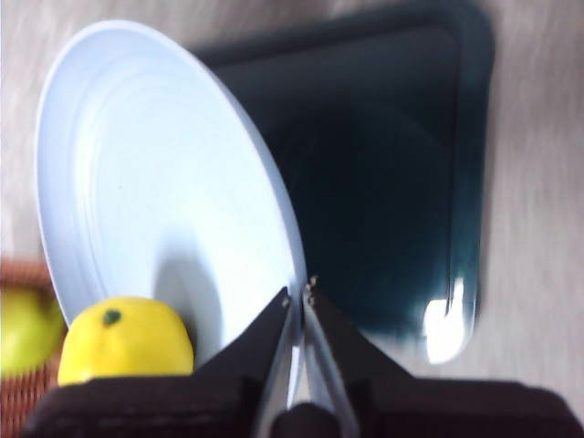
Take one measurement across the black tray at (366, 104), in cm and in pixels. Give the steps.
True span ≈ 16.8 cm
Edges: (337, 20), (405, 337)
Span in the image = √((405 - 337)² + (337 - 20)²) = 324 px
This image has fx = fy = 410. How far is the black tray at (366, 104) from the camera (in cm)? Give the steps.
Depth = focal length × true span / span in the image = 410 × 16.8 / 324 = 21.3 cm
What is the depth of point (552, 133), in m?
0.172
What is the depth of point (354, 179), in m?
0.220
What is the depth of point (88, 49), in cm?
17.2
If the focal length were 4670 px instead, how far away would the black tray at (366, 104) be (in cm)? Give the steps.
Depth = focal length × true span / span in the image = 4670 × 16.8 / 324 = 242.1 cm
